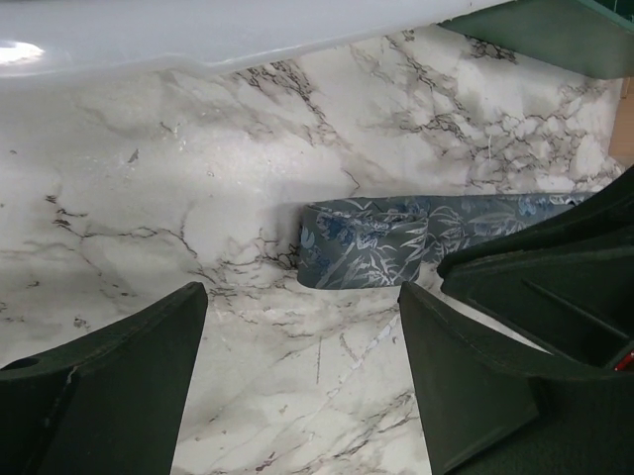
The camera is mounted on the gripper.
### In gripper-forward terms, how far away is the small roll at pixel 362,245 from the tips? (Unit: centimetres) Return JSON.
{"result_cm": 4.1}

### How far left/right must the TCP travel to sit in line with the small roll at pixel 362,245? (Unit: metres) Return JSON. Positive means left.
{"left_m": -0.028}

